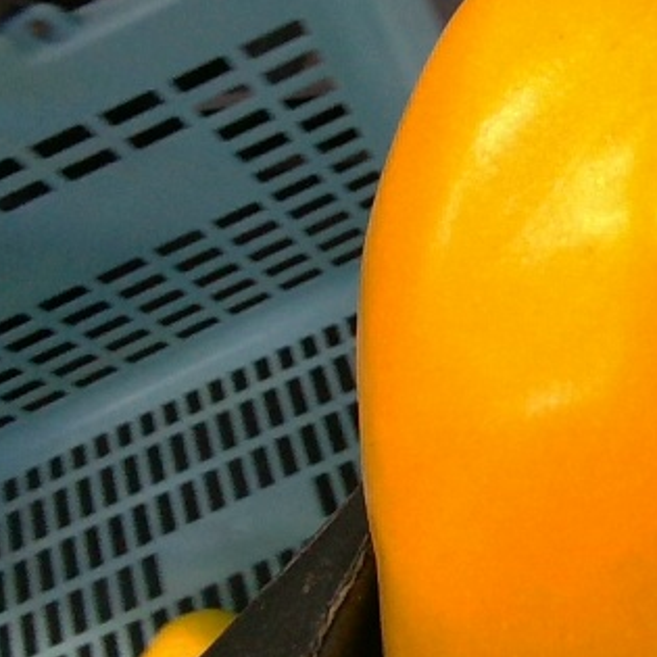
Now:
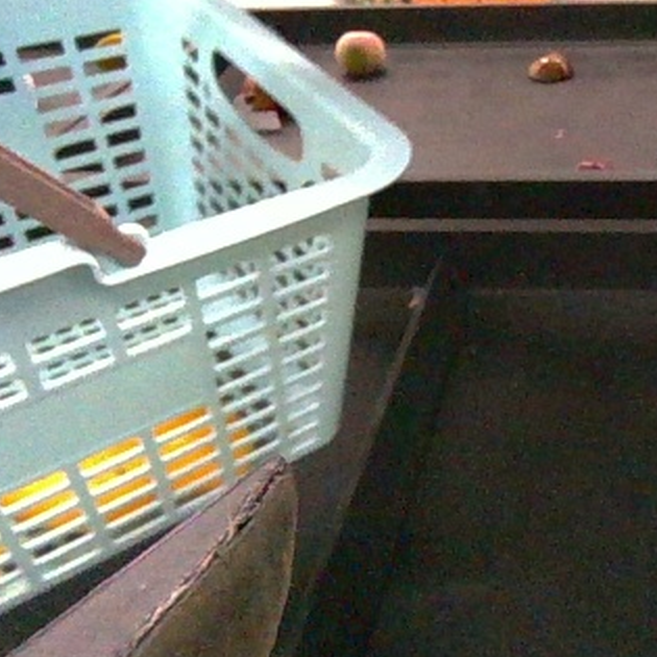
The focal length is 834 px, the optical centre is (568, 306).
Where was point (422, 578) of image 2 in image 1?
hidden
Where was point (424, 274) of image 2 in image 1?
hidden
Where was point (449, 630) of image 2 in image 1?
out of view
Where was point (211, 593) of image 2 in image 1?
on the gripper
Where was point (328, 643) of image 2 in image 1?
out of view
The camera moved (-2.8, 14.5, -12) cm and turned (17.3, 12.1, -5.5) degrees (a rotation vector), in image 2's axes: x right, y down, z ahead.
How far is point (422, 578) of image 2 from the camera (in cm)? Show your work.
Same point in image 1: hidden, so can't triangulate
Depth by eye ~ 56.6 cm
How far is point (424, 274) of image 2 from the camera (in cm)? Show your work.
Same point in image 1: hidden, so can't triangulate
Depth by eye ~ 85.7 cm
